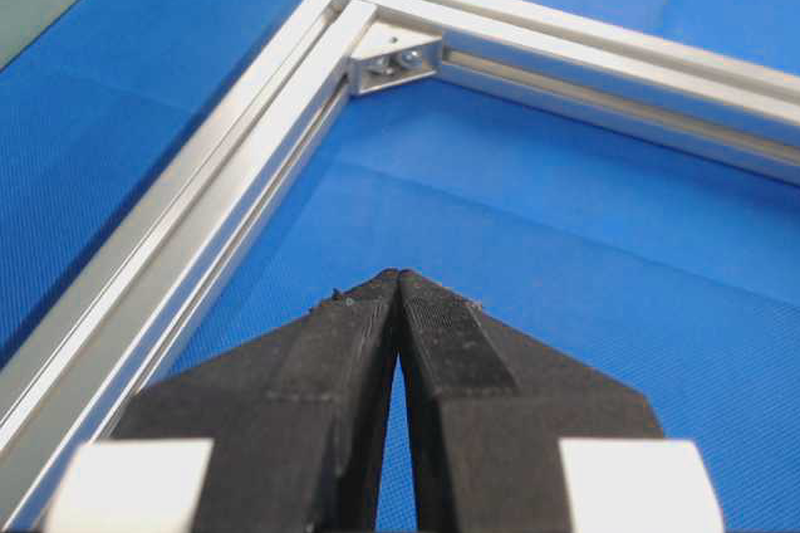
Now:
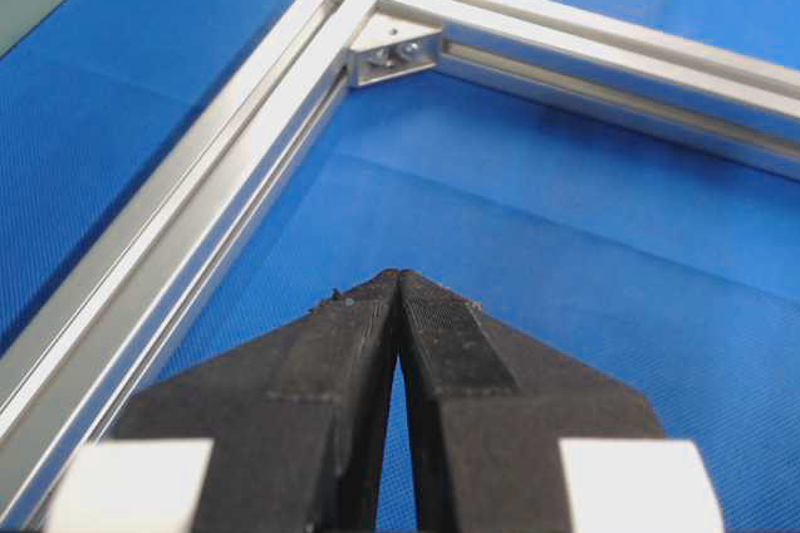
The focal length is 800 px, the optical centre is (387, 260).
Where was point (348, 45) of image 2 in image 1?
[348, 54]
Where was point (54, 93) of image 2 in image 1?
[57, 104]
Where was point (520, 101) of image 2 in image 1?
[520, 107]
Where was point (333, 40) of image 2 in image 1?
[333, 49]
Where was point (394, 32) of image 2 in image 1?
[395, 40]
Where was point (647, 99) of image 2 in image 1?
[646, 105]
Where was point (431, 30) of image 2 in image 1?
[431, 38]
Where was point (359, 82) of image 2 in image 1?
[360, 90]
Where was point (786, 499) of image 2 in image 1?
[787, 505]
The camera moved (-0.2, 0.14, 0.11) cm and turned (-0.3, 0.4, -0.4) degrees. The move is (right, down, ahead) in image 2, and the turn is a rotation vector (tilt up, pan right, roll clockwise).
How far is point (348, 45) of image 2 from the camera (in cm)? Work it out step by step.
Same point in image 1: (348, 54)
Lens distortion: small
Corrected for the turn = (348, 54) rotated by (0.3, -0.4, 0.4) degrees = (344, 49)
Shift in x = 344 - 348 = -4 px, too small to triangulate
Depth ≈ 30.9 cm
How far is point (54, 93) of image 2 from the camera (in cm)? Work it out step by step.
Same point in image 1: (57, 104)
Lens distortion: small
Corrected for the turn = (57, 104) rotated by (0.3, -0.4, 0.4) degrees = (51, 97)
Shift in y = 97 - 93 = 4 px, too small to triangulate
Depth ≈ 31.4 cm
